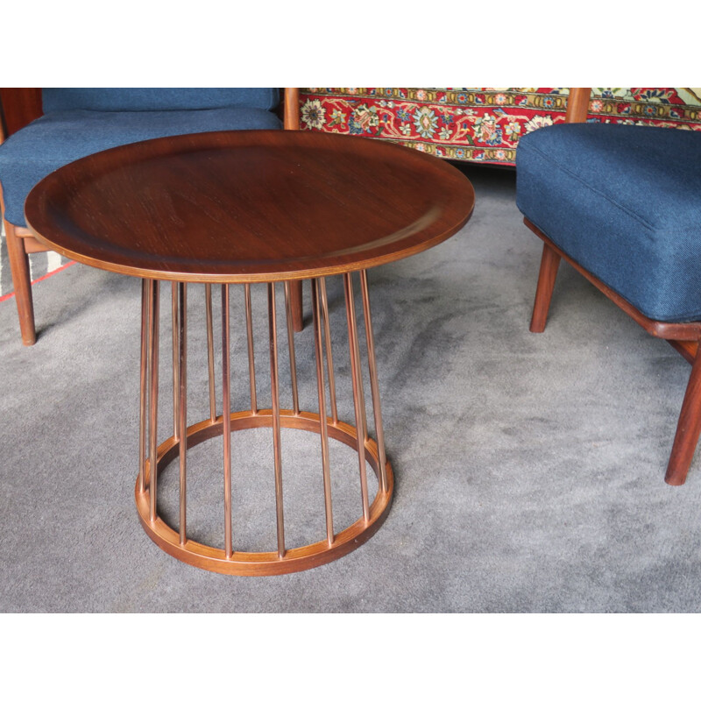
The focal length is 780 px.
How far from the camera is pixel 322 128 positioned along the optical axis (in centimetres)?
270

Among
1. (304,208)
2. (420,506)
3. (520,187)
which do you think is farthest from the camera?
(520,187)

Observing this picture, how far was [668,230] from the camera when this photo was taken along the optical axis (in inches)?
49.6

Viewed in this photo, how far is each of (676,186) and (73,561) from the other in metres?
1.18

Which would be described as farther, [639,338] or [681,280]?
[639,338]

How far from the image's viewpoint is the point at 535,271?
7.29ft

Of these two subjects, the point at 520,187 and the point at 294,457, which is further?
the point at 520,187

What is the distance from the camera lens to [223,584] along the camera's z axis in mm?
1196

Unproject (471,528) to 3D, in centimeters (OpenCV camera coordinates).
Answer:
(20, 30, 130)

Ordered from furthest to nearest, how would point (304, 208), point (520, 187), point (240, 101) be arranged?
point (240, 101), point (520, 187), point (304, 208)

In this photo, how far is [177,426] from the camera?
1.49 metres

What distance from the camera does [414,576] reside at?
1.21 meters

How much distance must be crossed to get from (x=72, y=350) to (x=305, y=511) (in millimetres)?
803

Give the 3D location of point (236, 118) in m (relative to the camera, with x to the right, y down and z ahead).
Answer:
(-0.28, -0.58, 1.94)

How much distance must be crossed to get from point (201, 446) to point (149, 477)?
0.15 metres

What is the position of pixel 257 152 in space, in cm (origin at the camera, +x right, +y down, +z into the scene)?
(-17, -36, 140)

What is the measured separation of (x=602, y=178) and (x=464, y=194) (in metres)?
0.41

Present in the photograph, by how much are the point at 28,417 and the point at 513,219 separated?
1.66 meters

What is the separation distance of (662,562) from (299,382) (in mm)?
819

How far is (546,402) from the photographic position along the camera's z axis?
5.38 feet

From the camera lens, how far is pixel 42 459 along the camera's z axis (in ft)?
4.81

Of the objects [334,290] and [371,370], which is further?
[334,290]

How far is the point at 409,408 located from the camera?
162 cm
